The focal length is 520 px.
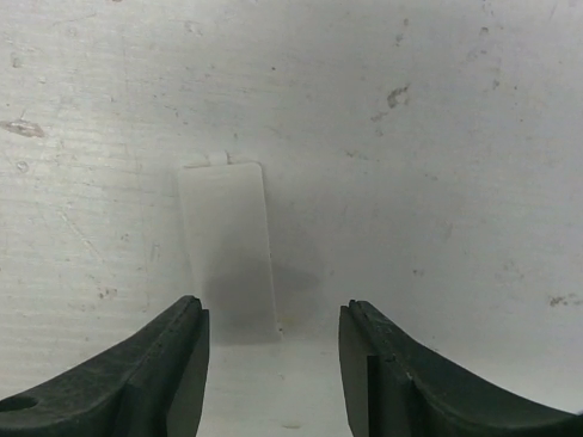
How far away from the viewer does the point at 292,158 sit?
0.15 m

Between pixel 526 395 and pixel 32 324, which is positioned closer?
pixel 32 324

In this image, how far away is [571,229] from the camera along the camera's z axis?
16.3 centimetres

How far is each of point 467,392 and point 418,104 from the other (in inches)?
3.49

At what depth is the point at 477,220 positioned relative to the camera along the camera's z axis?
6.30 inches

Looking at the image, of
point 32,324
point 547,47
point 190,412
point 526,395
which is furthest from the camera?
point 526,395

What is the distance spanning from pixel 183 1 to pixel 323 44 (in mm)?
37

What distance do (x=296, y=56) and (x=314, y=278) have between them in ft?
0.22

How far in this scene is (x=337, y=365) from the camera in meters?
0.18

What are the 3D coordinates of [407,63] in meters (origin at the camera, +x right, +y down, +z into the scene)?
(0.031, -0.041, 0.142)

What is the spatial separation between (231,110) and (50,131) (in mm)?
50

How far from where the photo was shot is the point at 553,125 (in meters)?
0.15

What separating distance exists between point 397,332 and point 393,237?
0.168ft

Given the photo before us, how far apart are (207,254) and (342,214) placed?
43 mm

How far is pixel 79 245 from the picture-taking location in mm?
154

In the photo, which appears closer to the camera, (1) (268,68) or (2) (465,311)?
(1) (268,68)

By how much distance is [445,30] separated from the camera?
13.9cm

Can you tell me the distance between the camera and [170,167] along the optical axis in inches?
5.81

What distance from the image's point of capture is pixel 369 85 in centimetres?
14.3

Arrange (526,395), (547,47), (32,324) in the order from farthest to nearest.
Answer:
(526,395)
(32,324)
(547,47)

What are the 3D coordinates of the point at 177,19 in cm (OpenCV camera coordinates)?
(-2.9, -5.1, 13.4)

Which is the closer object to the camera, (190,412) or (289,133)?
(190,412)

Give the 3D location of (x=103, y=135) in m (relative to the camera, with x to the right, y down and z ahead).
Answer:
(-0.052, -0.023, 0.143)
